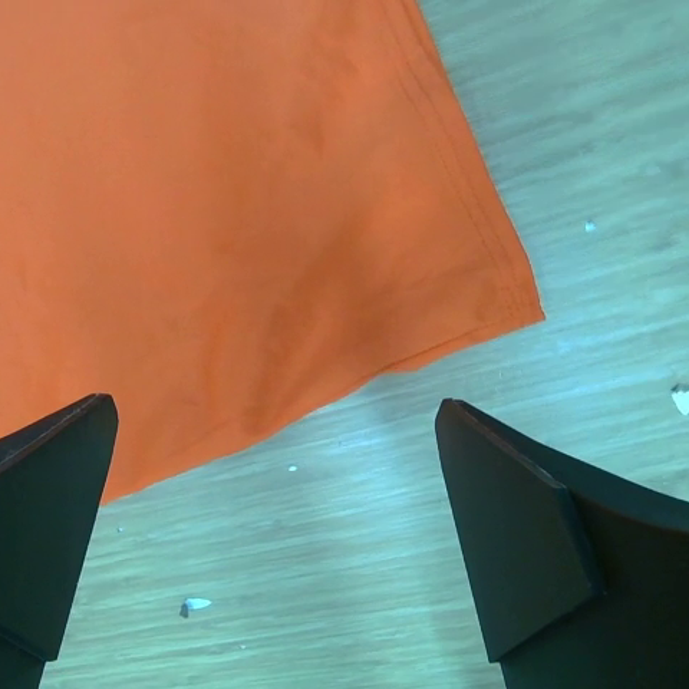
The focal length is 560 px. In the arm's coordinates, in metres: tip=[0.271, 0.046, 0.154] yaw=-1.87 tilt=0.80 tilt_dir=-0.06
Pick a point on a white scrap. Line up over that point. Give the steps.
White scrap: pixel (683, 395)
Spot straight below the gripper: (342, 351)
Gap right in the image ≈ 0.157 m
Gap up in the image ≈ -0.016 m
Image right, in the arm's axes = (cos(yaw), sin(yaw)) = (cos(-1.87), sin(-1.87)) = (-0.295, -0.956)
Image up, in the arm's axes = (-sin(yaw), cos(yaw)) = (0.956, -0.295)
Move = gap right * image right + gap up * image up = 0.157 * (-0.295, -0.956) + (-0.016) * (0.956, -0.295) = (-0.062, -0.145) m
New position = tip + move = (0.271, 0.046) + (-0.062, -0.145) = (0.209, -0.099) m
Length of the move = sqrt((-0.062)^2 + (-0.145)^2) = 0.158 m
Lined up before moving (within 0.02 m)? 0.158 >= 0.02, so no
